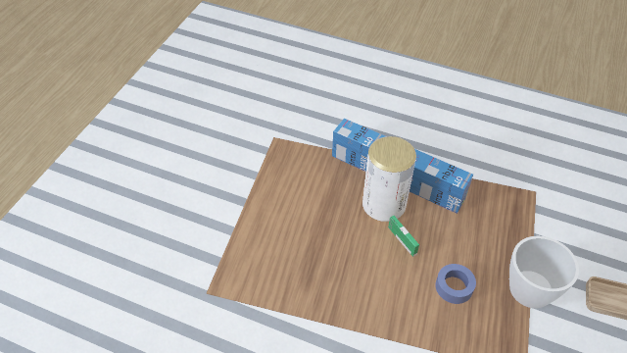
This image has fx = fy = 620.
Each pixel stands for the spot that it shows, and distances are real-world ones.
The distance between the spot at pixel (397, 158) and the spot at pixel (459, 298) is 8 inches.
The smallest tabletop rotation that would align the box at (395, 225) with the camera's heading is 32 degrees.
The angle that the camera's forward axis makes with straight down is 40 degrees.
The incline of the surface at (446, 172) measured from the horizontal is 0 degrees.
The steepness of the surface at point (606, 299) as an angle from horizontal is 0 degrees.
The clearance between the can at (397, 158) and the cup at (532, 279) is 7 inches.
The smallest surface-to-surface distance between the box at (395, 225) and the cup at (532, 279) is 5 inches.
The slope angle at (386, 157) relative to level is 0 degrees.
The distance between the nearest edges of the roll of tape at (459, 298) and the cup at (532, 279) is 2 inches.
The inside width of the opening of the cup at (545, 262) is 3 inches.
